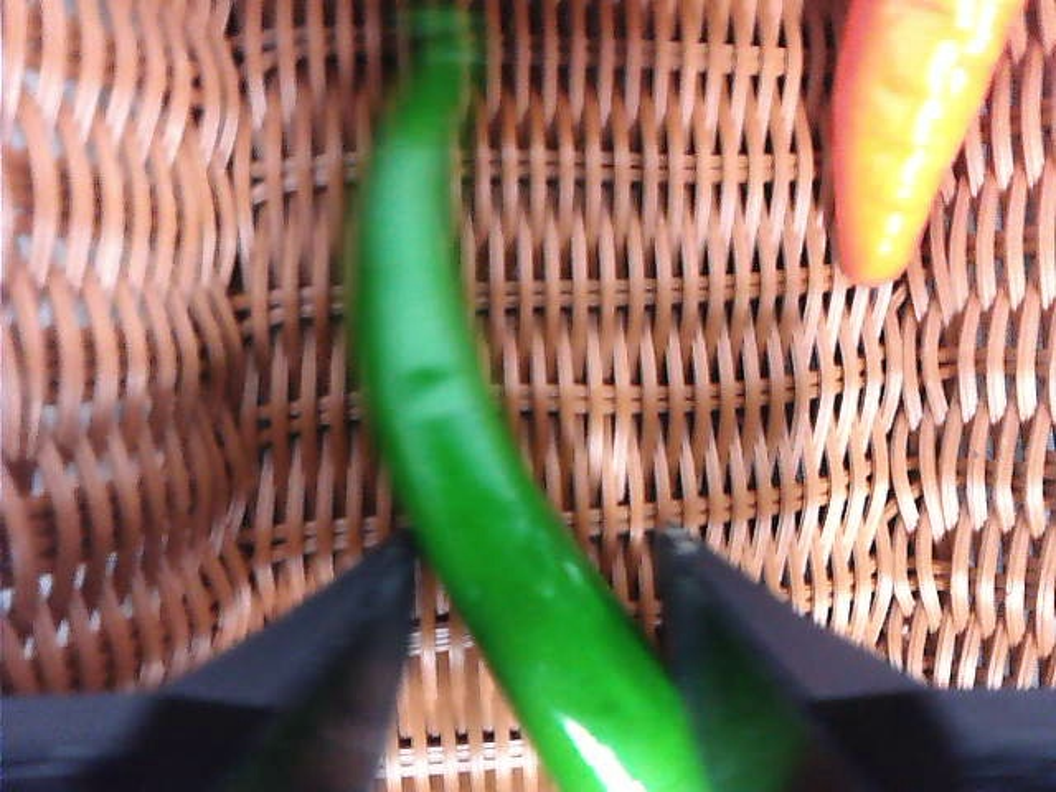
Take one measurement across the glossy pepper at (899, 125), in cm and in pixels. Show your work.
Actual span ≈ 2.3 cm
Endpoints: (833, 98), (957, 148)
Span in the image = √((957 - 833)² + (148 - 98)²) = 134 px
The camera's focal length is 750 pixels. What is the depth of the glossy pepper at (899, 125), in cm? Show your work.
Distance from the camera = focal length × actual span / span in the image = 750 × 2.3 / 134 = 12.9 cm
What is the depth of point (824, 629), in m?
0.093
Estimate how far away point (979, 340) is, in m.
0.147
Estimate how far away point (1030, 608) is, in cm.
14.4
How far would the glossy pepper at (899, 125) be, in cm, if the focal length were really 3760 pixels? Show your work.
Distance from the camera = focal length × actual span / span in the image = 3760 × 2.3 / 134 = 64.5 cm
